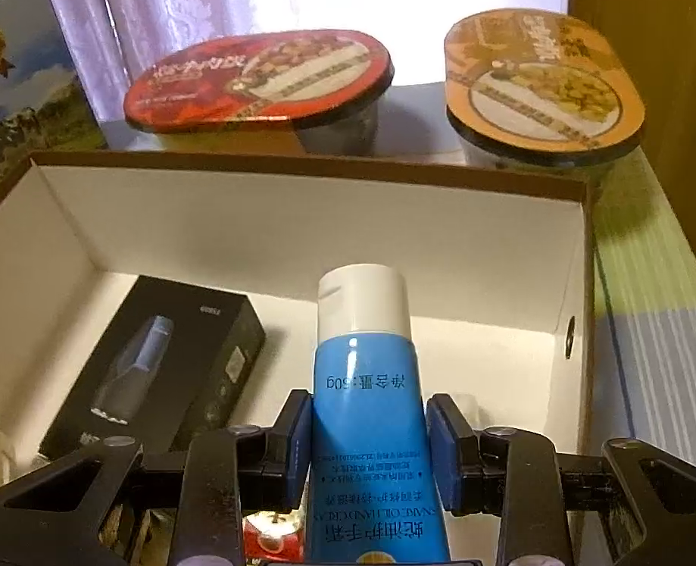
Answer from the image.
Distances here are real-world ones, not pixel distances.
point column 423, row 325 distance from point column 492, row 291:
0.05 meters
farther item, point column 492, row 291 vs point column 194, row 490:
Point column 492, row 291
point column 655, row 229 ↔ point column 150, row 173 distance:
0.34 meters
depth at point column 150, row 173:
0.31 meters
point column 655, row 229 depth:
0.36 meters
